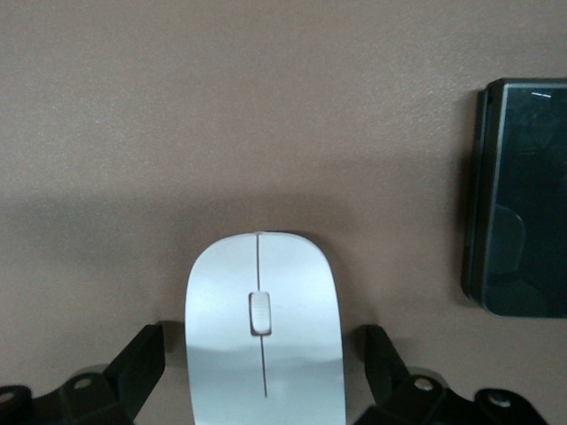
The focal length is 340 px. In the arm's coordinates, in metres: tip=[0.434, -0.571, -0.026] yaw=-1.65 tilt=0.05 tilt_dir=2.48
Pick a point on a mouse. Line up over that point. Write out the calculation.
Mouse: pixel (264, 343)
Going straight down, the gripper lands at: (264, 346)
Error right in the image ≈ 0.004 m
Error up in the image ≈ 0.023 m
Image right, in the arm's axes = (cos(yaw), sin(yaw)) = (cos(-1.65), sin(-1.65)) = (-0.079, -0.997)
Image up, in the arm's axes = (-sin(yaw), cos(yaw)) = (0.997, -0.079)
Move = error right × image right + error up × image up = 0.004 × (-0.079, -0.997) + 0.023 × (0.997, -0.079) = (0.023, -0.006) m
Target = tip + move = (0.434, -0.571) + (0.023, -0.006) = (0.457, -0.577) m
Length of the move = √(0.023² + (-0.006)²) = 0.024 m
Already lined up (within 0.02 m)? 0.024 ≥ 0.02, so no
